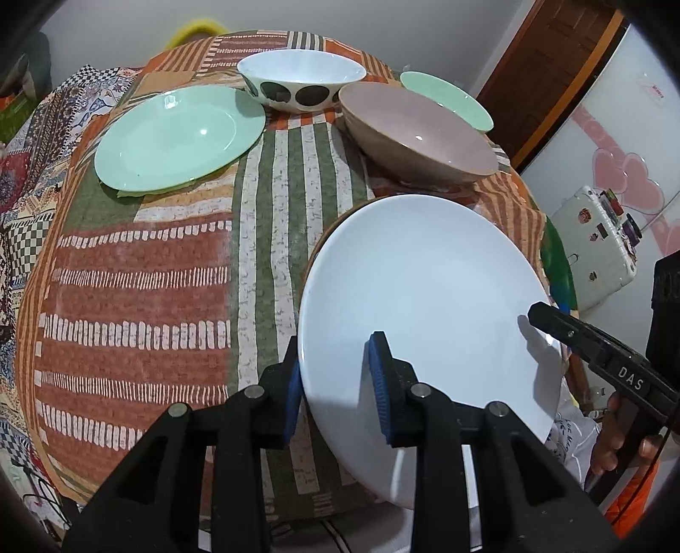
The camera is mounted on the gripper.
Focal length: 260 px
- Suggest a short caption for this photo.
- Gripper over a table of dishes
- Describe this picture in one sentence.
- A black gripper reaches toward a large white plate on a patterned cloth, with several other plates and bowls set out behind it and another black tool held by a hand at the right.
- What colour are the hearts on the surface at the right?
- Pink
- Can you tell how far the white plate at pixel x=425, y=289 is from the camera? Give it in m. No need to be exact.
- Roughly 0.15 m.
- what's the real distance the white plate at pixel x=425, y=289 to the point at x=398, y=56
Give it in m. No need to be exact.
- Roughly 1.88 m.
